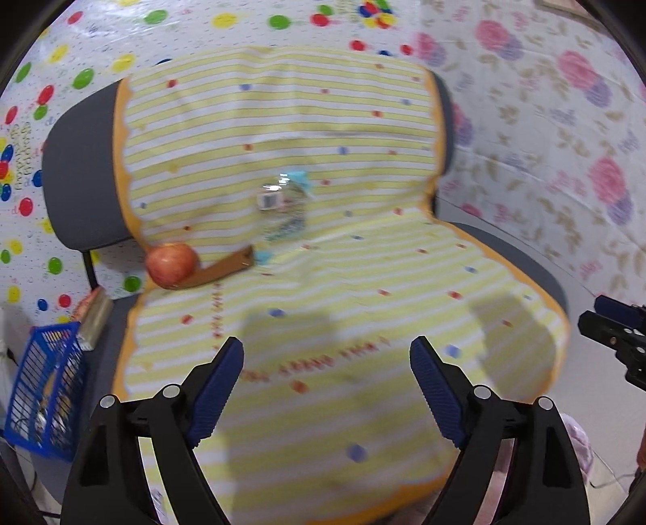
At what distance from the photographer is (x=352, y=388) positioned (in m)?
0.191

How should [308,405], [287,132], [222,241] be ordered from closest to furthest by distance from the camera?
1. [308,405]
2. [287,132]
3. [222,241]

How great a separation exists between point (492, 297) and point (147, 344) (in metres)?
0.446

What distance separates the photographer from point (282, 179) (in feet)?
1.143

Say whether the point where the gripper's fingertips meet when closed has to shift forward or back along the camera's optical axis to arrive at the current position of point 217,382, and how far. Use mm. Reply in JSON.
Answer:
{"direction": "back", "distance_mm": 51}

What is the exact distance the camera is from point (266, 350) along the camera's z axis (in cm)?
22.2

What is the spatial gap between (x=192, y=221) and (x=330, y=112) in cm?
27.2

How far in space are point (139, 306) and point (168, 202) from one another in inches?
6.16

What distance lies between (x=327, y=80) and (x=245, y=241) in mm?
300

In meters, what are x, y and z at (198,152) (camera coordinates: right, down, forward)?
(-0.173, -0.168, 0.280)

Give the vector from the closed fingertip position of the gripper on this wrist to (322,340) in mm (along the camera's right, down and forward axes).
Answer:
(-2, 27, 101)

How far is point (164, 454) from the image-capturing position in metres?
0.040

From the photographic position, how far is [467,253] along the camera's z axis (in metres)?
0.375

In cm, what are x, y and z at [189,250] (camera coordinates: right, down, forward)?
(-20.8, -3.7, 34.3)

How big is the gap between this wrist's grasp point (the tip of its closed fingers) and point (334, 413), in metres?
0.085

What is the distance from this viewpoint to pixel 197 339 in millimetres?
240

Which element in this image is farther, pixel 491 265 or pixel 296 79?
pixel 491 265

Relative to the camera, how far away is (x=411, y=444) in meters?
0.157

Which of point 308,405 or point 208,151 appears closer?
point 308,405

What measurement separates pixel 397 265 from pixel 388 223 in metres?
0.154

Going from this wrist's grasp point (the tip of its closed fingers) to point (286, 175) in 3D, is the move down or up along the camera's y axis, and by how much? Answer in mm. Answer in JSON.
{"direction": "up", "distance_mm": 183}

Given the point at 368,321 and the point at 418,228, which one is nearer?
the point at 368,321

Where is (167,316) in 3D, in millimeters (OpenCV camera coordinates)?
(-202, 53, 270)

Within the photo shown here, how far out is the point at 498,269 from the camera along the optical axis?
33.1cm

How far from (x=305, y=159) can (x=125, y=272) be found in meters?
0.481

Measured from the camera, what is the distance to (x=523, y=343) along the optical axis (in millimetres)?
217

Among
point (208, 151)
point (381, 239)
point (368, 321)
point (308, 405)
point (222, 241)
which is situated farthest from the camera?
point (381, 239)
